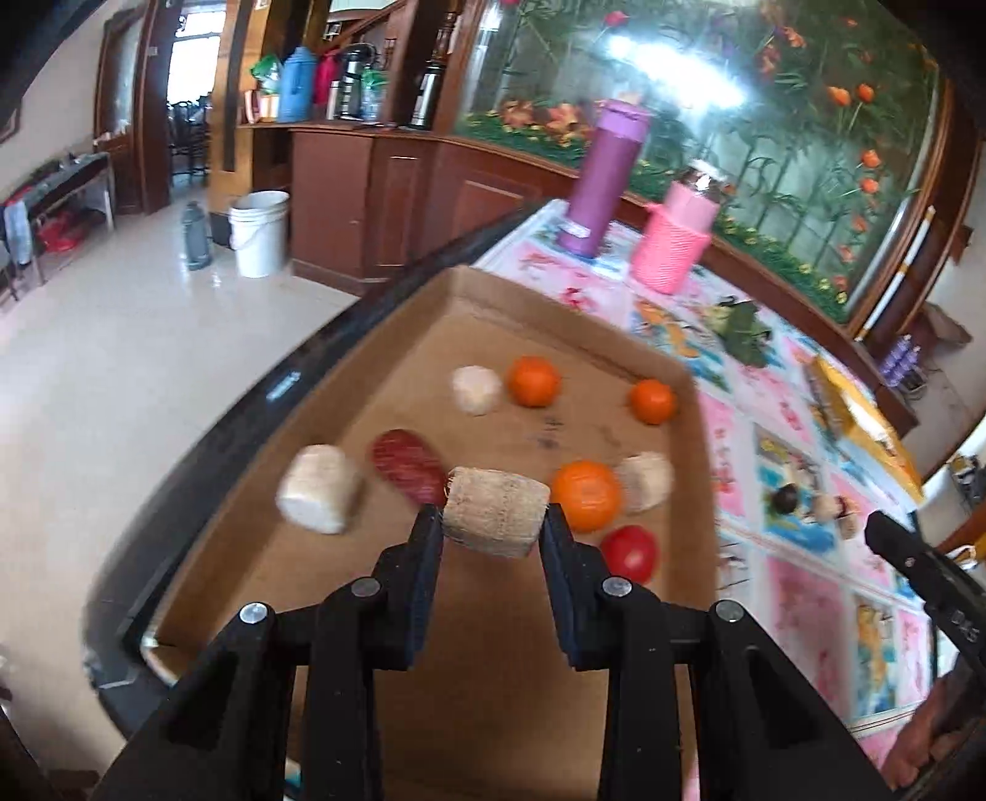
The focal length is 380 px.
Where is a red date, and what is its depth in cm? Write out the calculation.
Pixel: (407, 463)
Edges: (396, 488), (430, 445)
Size in pixels = √((430 − 396)² + (488 − 445)²) = 55 px
True size ≈ 2.5 cm
Distance = focal length × true size ÷ size in pixels = 380 × 2.5 ÷ 55 = 17.3 cm
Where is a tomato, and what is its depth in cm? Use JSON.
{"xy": [630, 554], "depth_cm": 15.8}
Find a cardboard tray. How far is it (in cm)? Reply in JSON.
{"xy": [505, 708], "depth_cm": 12.2}
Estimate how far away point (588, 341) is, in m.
0.280
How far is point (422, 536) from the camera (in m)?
0.102
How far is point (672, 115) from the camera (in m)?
0.872
